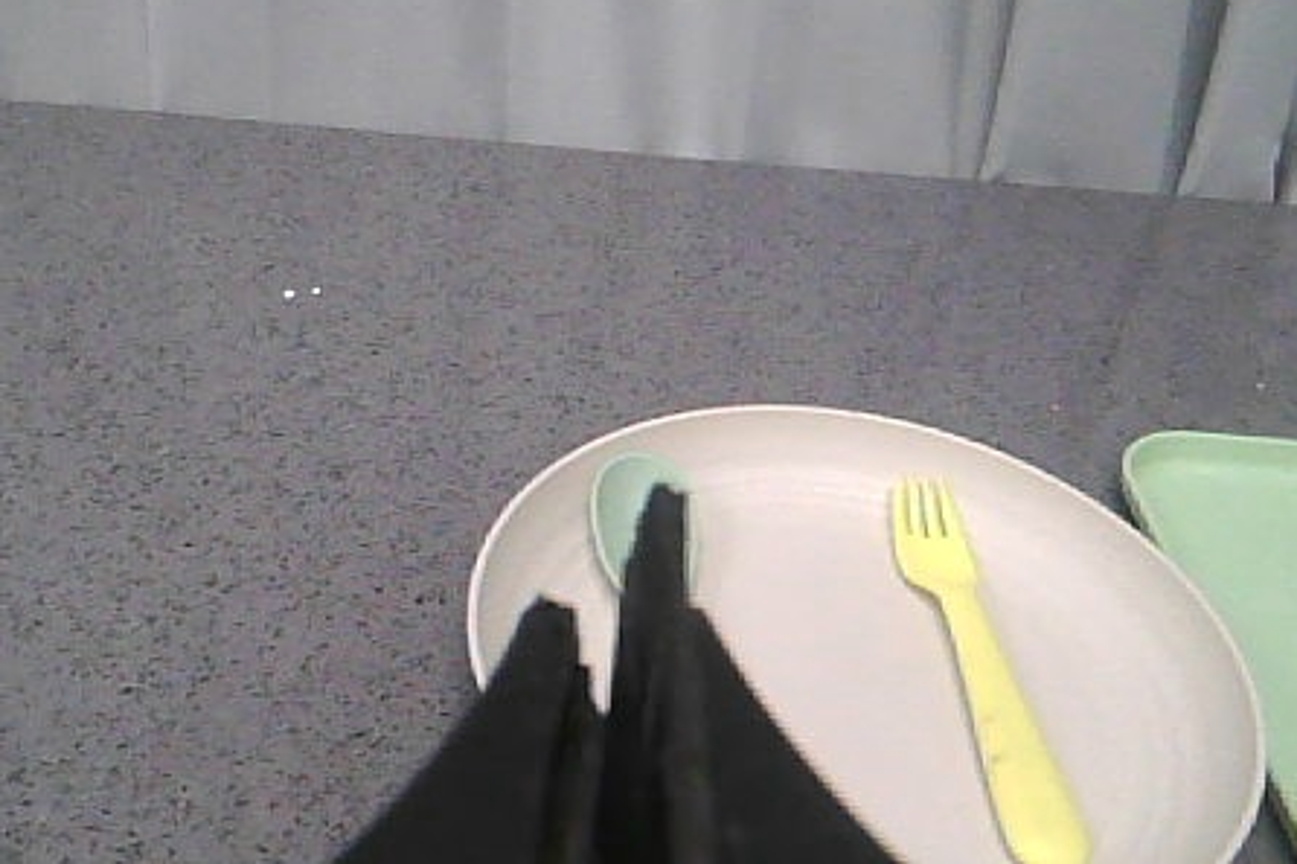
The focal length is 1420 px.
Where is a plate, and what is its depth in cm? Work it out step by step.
Pixel: (1135, 679)
Edges: (548, 467), (1249, 827)
Span in the image = sqrt((1249 - 548)**2 + (827 - 467)**2) = 788 px
Physical span ~ 22.2 cm
Distance from the camera = focal length * physical span / span in the image = 1420 * 22.2 / 788 = 40.0 cm
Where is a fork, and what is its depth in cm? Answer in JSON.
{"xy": [1039, 813], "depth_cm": 38.1}
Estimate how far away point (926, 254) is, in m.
0.690
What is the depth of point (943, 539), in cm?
47.5
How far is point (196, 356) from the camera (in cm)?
55.5
